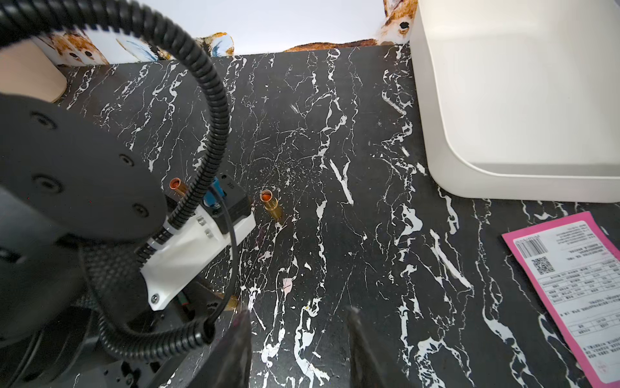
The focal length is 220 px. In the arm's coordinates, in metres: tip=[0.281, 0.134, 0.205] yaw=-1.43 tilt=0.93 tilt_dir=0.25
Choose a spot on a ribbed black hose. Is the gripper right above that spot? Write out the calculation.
Ribbed black hose: pixel (48, 15)
Where the gripper would land: (324, 314)
Offset right in the image ≈ -0.055 m
Offset up in the image ≈ 0.067 m
Image right, in the arm's axes = (cos(yaw), sin(yaw)) = (cos(-1.43), sin(-1.43)) = (0.140, -0.990)
Image up, in the arm's axes = (-sin(yaw), cos(yaw)) = (0.990, 0.140)
Move = offset right × image right + offset up × image up = -0.055 × (0.140, -0.990) + 0.067 × (0.990, 0.140) = (0.059, 0.064) m
Target = tip + move = (0.281, 0.134) + (0.059, 0.064) = (0.340, 0.198) m
Distance to move = √(0.059² + 0.064²) = 0.087 m
Lined up (within 0.02 m)? 0.087 ≥ 0.02, so no
